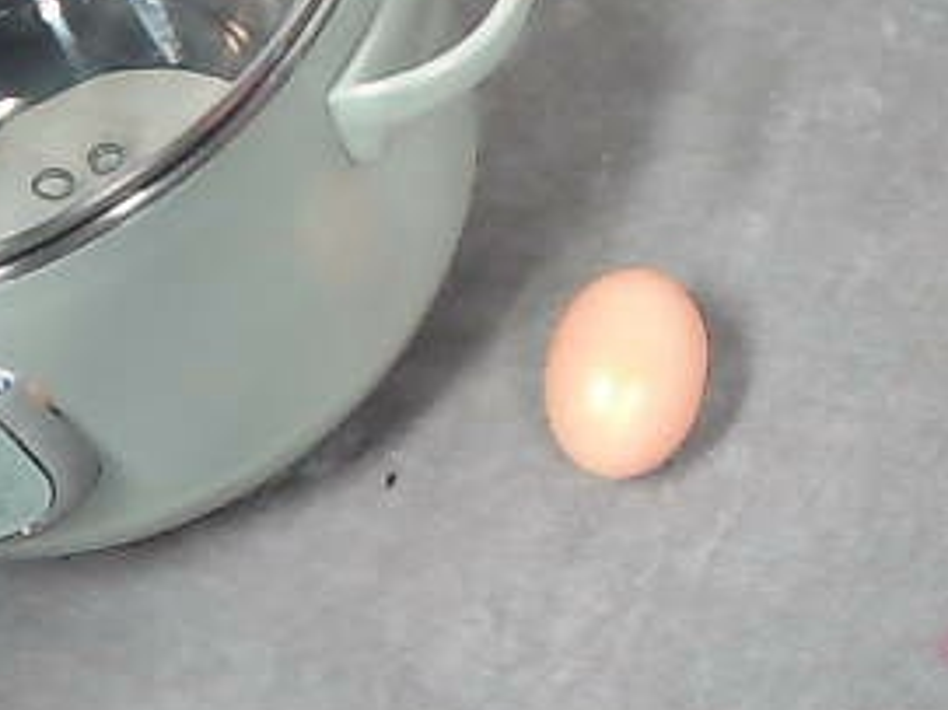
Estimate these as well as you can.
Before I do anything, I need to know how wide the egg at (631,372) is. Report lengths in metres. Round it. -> 0.04 m.
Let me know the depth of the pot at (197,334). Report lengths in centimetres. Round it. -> 36 cm.
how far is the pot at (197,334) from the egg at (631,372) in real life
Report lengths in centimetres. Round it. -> 11 cm.
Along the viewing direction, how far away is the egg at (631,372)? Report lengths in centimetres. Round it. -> 40 cm.
